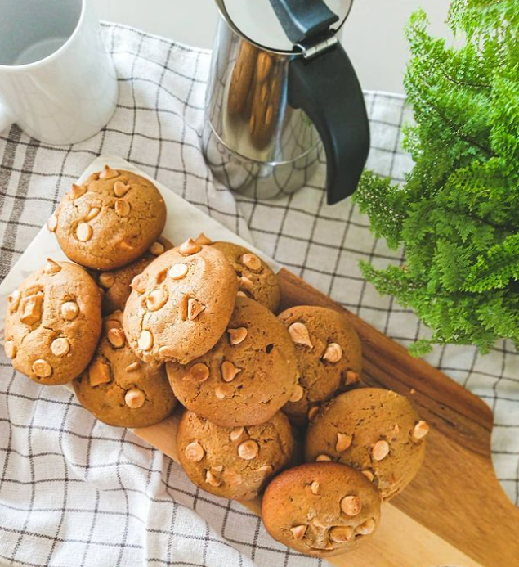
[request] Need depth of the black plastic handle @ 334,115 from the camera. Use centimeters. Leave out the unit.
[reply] 60.3
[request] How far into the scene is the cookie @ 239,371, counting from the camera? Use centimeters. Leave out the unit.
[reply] 61.7
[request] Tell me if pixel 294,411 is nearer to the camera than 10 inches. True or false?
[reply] False
